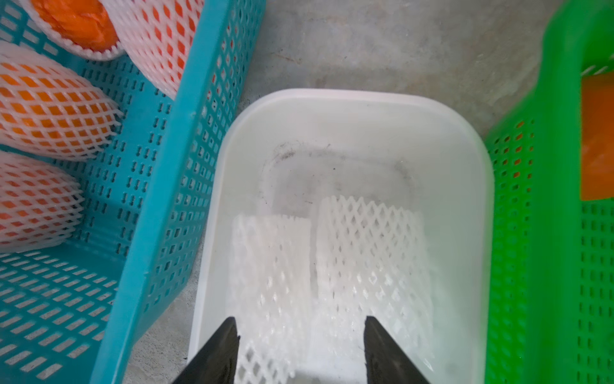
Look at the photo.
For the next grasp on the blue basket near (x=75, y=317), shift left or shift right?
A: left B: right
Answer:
A: left
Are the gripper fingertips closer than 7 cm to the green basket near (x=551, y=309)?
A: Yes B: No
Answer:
B: No
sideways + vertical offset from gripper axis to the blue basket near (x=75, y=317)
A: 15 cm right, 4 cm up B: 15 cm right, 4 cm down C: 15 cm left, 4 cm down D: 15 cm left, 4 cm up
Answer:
C: 15 cm left, 4 cm down
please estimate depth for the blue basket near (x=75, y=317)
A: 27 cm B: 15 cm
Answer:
B: 15 cm
